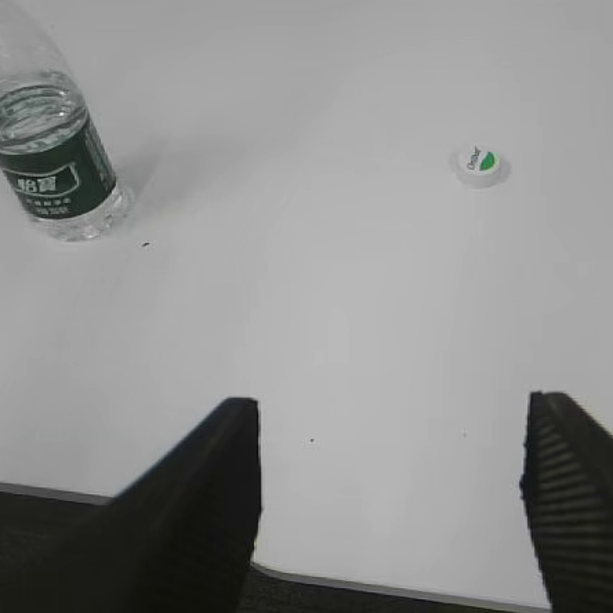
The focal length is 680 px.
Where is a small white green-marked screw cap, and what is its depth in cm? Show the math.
Pixel: (475, 163)
Endpoints: (452, 166), (500, 166)
Span in pixels = 500 - 452 = 48 px
True span ≈ 3.4 cm
Distance = focal length * true span / span in pixels = 680 * 3.4 / 48 = 48.2 cm
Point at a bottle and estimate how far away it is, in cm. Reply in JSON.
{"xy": [21, 94], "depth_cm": 35.6}
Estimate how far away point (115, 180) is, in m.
0.427
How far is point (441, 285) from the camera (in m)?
0.429
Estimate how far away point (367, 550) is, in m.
0.336
